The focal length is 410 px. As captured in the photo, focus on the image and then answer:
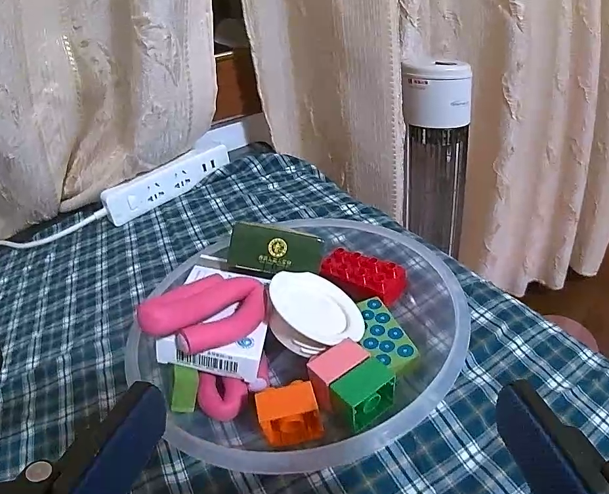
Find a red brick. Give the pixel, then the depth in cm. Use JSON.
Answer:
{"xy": [364, 270], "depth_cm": 29.0}

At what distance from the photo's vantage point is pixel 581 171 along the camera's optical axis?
0.945 m

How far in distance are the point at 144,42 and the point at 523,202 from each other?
969mm

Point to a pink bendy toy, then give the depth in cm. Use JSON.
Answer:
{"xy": [200, 310], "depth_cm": 21.4}

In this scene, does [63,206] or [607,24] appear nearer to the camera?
[63,206]

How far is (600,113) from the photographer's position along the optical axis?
3.008ft

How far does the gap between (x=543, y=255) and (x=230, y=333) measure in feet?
4.044

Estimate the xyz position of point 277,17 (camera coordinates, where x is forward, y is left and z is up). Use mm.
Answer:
(538, 46, 346)

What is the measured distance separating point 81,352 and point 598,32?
1217mm

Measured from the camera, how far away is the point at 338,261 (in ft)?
1.015

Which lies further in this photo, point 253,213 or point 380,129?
point 380,129

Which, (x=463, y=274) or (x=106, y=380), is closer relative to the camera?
(x=106, y=380)

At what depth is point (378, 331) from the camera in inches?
9.79

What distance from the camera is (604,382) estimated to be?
19.0 centimetres

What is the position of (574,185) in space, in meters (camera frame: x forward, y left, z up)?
(0.976, -0.778, 0.191)

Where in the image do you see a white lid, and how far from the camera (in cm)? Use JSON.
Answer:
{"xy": [314, 310], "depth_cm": 24.3}

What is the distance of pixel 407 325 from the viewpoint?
0.892 ft

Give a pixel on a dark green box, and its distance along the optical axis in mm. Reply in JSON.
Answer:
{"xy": [273, 251], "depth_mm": 274}

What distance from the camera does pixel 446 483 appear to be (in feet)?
0.559

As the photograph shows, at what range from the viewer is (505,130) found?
733 mm

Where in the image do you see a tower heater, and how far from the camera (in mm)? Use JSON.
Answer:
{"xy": [436, 147], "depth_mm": 617}

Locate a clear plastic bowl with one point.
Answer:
(452, 329)

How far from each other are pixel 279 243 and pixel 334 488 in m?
0.161
